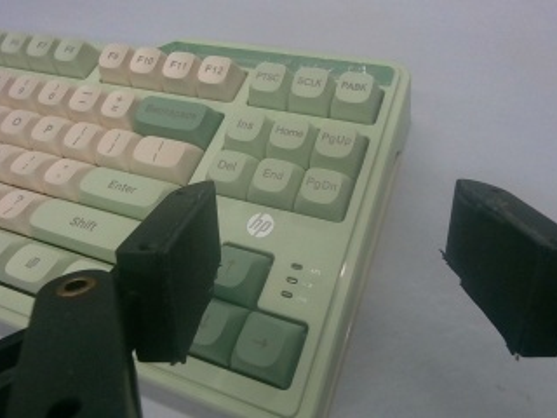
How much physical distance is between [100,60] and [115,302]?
16.4 centimetres

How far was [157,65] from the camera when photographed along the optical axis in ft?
0.595

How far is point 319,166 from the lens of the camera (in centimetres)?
14.3

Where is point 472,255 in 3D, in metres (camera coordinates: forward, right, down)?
(0.086, 0.046, 0.011)

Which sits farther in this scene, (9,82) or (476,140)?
(9,82)

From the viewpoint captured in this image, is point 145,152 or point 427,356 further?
point 145,152

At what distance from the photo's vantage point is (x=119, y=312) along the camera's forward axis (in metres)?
0.065

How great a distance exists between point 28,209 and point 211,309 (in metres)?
0.089

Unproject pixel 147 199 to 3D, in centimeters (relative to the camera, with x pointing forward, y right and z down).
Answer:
(14.7, -4.9, -0.4)

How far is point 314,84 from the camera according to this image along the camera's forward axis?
15.4cm

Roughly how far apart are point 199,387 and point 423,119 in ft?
0.512

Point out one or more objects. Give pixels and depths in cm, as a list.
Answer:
- keyboard (288, 157): 14.6 cm

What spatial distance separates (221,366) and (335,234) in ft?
0.182

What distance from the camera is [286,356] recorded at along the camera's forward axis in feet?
0.360

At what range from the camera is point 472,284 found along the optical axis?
0.284ft

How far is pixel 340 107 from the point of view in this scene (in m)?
0.151

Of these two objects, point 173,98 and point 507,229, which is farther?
point 173,98

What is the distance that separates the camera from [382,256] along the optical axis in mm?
151
